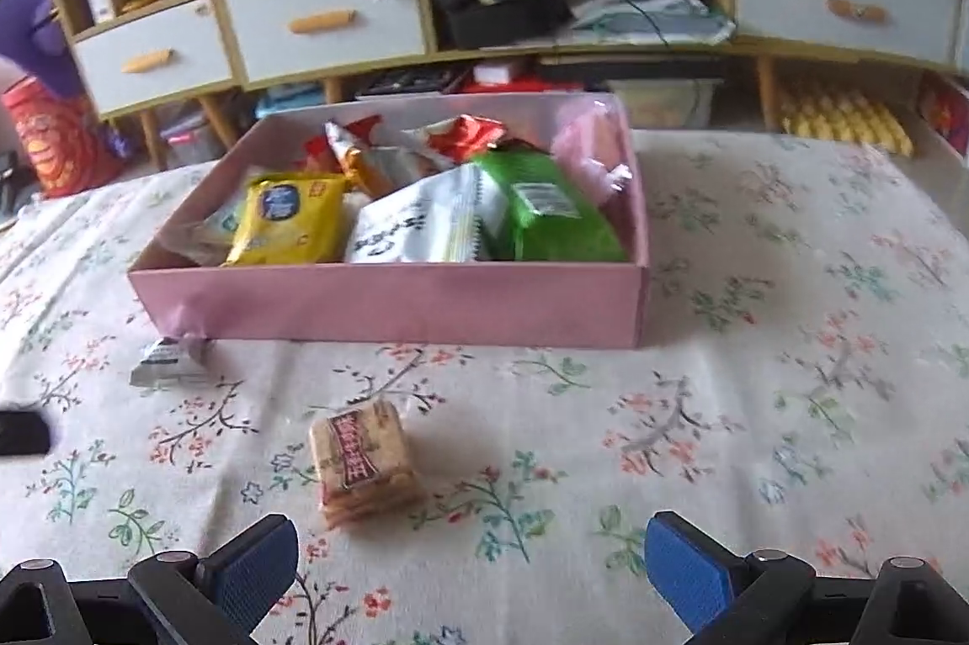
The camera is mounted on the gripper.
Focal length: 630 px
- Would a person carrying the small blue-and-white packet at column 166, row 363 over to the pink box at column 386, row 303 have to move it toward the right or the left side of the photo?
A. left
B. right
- B.
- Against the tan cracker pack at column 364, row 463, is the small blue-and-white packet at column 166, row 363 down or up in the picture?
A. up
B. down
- A.
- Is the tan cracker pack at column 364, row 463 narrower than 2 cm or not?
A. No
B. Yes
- A.
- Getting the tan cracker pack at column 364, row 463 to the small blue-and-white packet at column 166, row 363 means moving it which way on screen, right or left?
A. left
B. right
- A.
